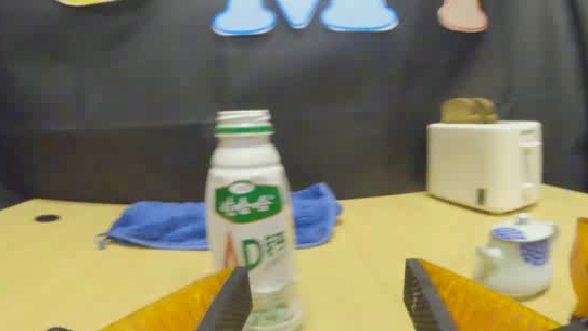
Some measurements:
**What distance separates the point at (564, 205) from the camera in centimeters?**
48.6 centimeters.

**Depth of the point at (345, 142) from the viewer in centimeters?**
68.3 centimeters.

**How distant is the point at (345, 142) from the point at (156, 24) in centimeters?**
48.9 centimeters.

